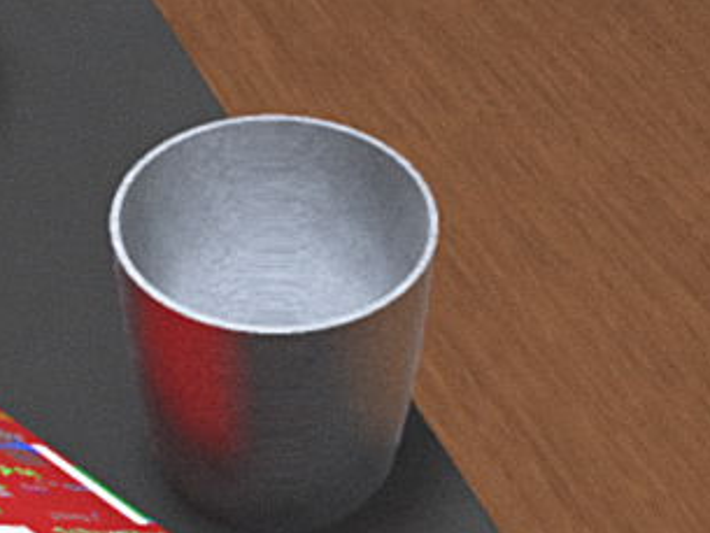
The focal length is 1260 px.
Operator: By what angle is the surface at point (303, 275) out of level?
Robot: 86 degrees
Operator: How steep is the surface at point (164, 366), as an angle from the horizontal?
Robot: 89 degrees
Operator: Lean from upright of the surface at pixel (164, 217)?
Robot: 1 degree
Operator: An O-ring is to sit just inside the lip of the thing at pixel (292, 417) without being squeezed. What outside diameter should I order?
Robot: 3.5 inches
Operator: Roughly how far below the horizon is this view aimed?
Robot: 44 degrees
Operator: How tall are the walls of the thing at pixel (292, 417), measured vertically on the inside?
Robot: 3.6 inches
